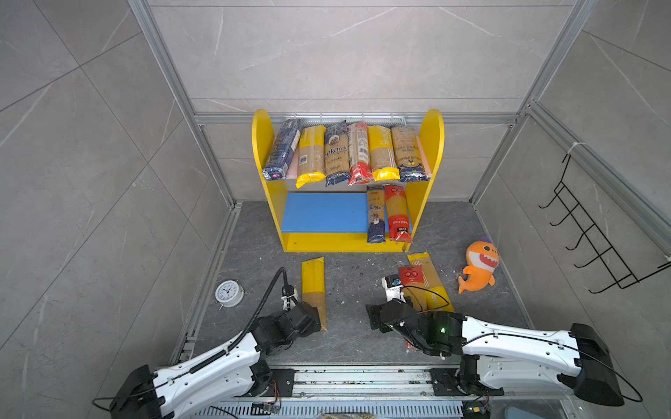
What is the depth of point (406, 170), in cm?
70.2
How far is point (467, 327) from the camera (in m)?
0.52
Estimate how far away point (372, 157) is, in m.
0.76
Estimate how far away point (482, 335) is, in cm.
49.8
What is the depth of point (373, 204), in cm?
98.2
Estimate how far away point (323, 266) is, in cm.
99.0
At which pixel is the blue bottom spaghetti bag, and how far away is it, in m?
(411, 163), 0.711 m
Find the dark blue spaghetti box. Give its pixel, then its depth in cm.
(283, 143), 75.4 cm
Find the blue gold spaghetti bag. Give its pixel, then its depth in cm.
(376, 234), 88.1 cm
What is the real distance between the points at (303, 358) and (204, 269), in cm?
56.5
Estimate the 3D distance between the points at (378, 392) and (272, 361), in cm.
33.3
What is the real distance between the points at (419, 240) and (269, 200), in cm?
64.3
